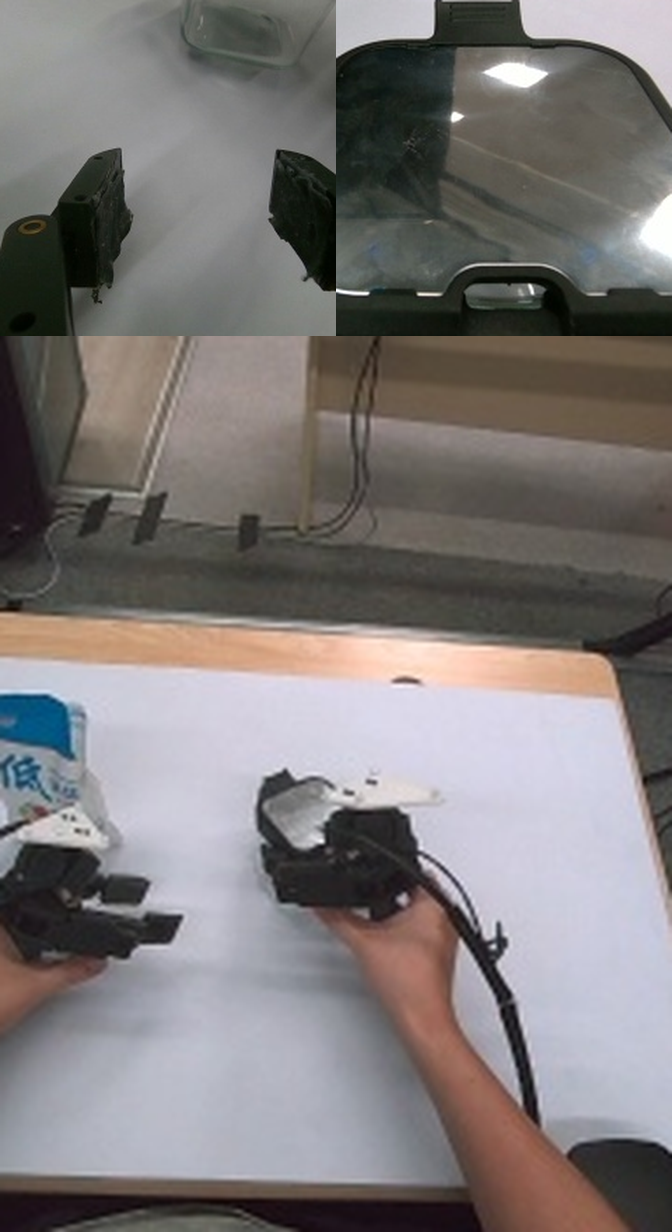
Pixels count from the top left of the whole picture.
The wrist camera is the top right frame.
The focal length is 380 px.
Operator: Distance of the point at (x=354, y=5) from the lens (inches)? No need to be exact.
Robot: Approximately 11 inches.
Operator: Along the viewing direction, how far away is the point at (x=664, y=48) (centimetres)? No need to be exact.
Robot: Roughly 24 centimetres from the viewpoint.
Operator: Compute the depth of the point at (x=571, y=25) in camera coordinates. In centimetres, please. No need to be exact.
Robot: The camera is 26 centimetres from the point at (x=571, y=25).
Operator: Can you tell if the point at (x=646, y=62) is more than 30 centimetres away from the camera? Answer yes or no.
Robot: No
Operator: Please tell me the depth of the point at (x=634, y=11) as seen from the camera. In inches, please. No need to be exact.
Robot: The camera is 10 inches from the point at (x=634, y=11).
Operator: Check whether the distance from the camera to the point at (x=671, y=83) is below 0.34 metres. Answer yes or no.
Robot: Yes
